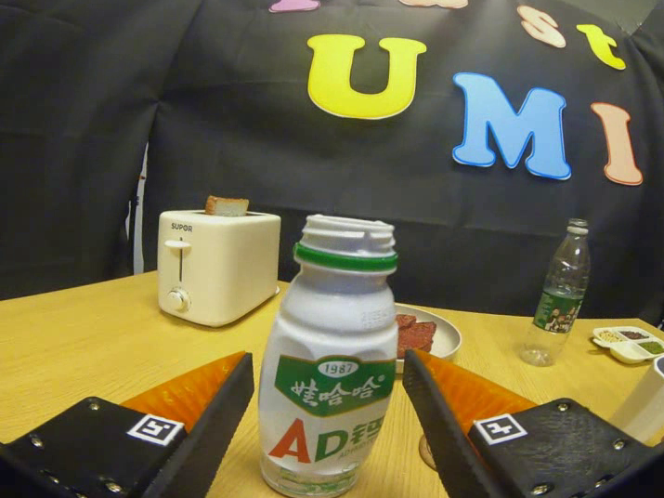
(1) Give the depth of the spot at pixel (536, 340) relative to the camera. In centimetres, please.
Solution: 31.4 centimetres
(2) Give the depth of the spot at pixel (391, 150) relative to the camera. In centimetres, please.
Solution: 66.1 centimetres
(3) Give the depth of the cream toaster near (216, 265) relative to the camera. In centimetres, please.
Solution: 35.2 centimetres
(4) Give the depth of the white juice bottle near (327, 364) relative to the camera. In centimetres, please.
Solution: 9.9 centimetres
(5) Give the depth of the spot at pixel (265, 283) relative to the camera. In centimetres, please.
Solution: 47.0 centimetres
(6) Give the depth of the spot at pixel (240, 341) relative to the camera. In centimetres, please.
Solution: 34.9 centimetres
